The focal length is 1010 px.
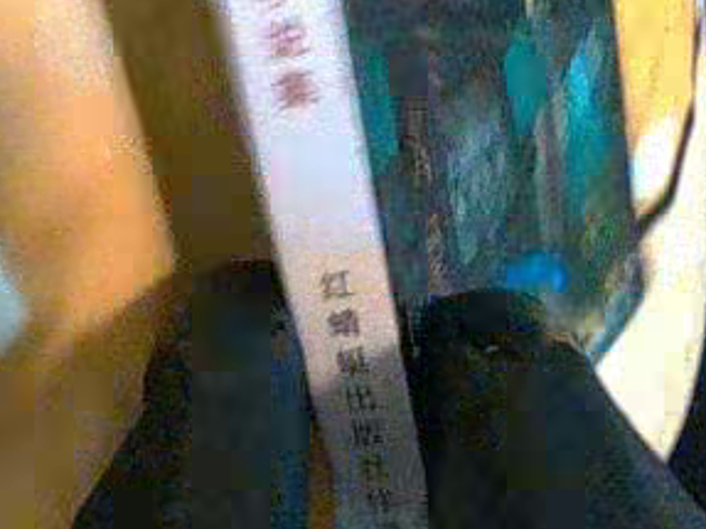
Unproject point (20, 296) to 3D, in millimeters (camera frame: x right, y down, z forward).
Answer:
(-28, 3, 83)

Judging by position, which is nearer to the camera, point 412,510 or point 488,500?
point 488,500

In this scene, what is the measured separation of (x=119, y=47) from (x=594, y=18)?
0.367 feet

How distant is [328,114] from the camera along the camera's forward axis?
0.081 m

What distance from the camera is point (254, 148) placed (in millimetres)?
83

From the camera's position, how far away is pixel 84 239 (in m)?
0.087

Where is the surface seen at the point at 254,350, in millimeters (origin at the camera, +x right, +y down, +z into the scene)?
(-8, 7, 82)

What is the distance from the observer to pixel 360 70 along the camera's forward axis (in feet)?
0.303

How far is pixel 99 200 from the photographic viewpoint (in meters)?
0.088

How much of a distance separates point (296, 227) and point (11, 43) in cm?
2.8

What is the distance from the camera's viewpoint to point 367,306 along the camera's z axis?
85 millimetres

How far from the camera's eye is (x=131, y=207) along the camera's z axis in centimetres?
9.1

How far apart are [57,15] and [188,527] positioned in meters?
0.046

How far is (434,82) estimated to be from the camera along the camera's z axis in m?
0.108

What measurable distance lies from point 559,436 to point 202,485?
0.025 metres

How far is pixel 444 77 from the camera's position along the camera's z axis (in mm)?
111

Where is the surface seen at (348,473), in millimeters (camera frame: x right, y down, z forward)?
(0, 19, 89)

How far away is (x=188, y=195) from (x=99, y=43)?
0.017 metres
